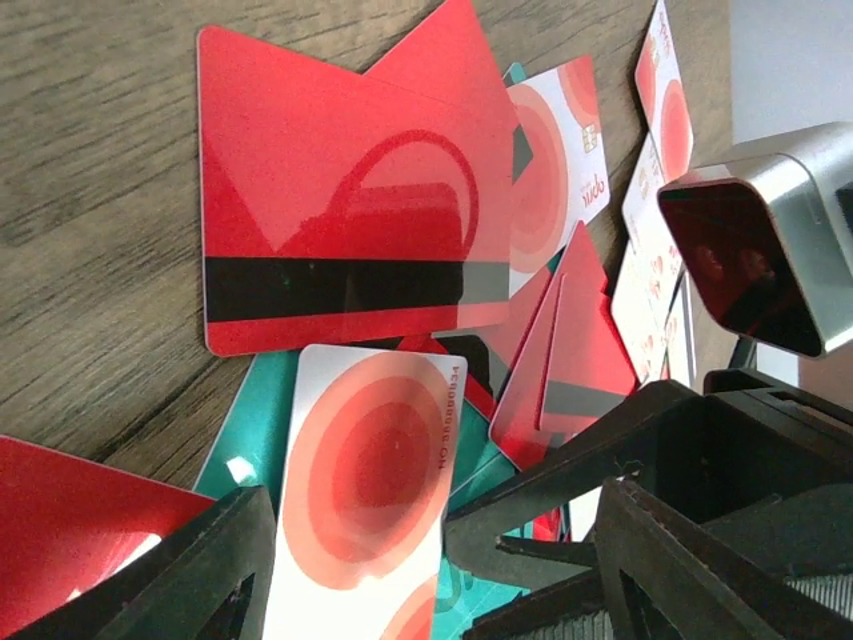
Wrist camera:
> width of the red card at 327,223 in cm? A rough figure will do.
5 cm
